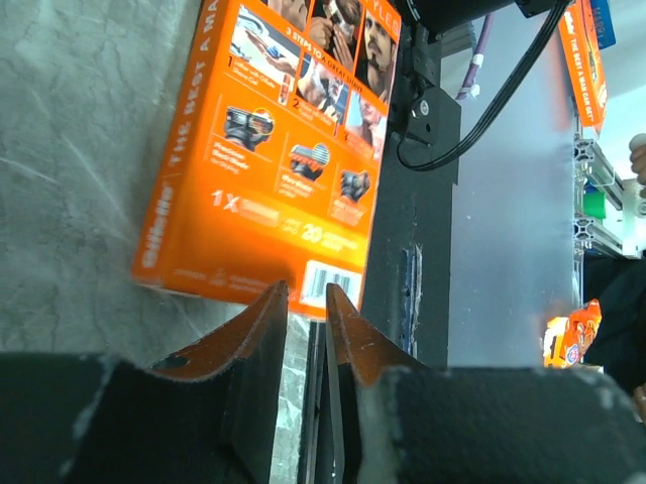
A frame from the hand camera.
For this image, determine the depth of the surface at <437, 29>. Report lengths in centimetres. Approximately 25.7 centimetres.
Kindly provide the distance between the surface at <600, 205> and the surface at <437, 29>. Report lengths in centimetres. Roughly 57.5 centimetres.
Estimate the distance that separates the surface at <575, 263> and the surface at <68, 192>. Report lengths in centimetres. That's roughly 65.6 centimetres.
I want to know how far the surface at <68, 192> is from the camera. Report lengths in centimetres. About 12.9 centimetres.
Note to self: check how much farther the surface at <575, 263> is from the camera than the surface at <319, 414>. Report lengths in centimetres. Roughly 37.9 centimetres farther from the camera.
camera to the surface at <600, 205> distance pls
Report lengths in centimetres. It's roughly 66.6 centimetres from the lens.
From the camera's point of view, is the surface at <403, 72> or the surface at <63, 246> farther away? the surface at <403, 72>
